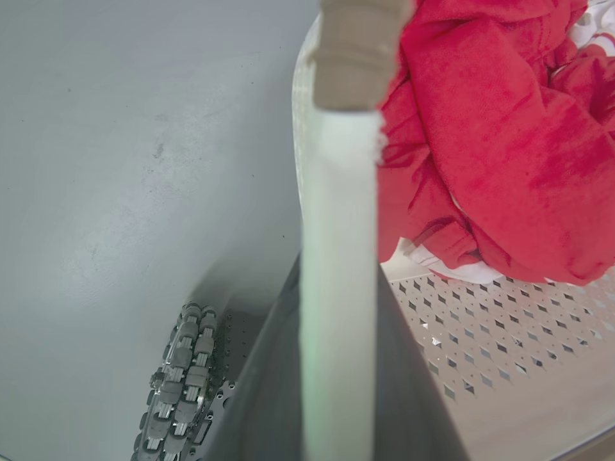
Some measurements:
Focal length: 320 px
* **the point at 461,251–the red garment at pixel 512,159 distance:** 3.0 in
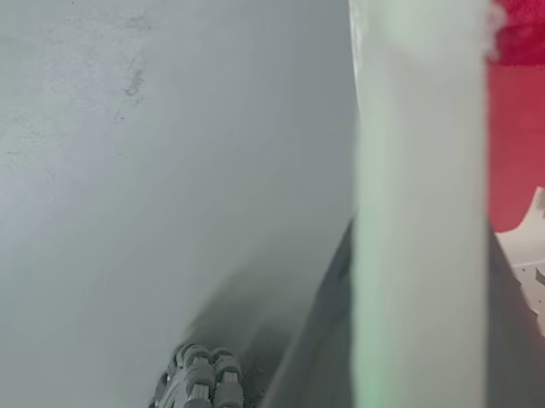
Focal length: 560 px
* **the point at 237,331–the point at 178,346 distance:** 1.1 in
